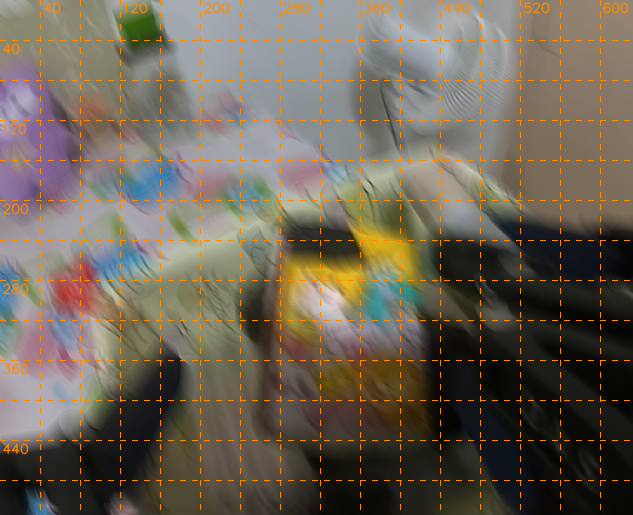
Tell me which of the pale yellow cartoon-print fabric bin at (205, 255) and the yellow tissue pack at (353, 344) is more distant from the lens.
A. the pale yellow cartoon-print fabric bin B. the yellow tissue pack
A.
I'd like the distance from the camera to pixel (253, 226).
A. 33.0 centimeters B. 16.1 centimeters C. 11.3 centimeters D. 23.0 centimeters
B.
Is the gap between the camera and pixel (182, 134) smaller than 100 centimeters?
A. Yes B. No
A.
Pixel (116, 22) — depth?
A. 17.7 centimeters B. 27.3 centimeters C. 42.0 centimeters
C.
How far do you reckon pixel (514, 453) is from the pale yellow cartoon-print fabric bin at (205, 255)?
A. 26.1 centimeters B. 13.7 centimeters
B.
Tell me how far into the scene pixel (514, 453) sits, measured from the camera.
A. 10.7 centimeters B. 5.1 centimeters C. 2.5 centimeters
B.
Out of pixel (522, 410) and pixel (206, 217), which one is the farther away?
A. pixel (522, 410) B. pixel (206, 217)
B.
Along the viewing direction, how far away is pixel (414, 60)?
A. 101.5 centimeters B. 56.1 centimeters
B.
